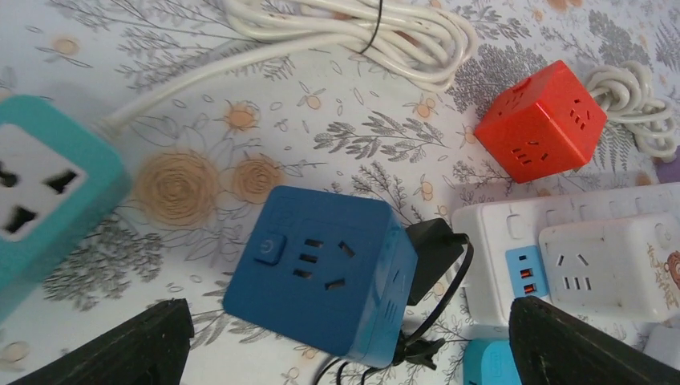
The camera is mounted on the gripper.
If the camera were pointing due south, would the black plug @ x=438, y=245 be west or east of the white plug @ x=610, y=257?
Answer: east
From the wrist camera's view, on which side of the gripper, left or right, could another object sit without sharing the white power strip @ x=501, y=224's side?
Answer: left
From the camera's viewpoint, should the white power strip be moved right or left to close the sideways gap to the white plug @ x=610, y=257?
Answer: right
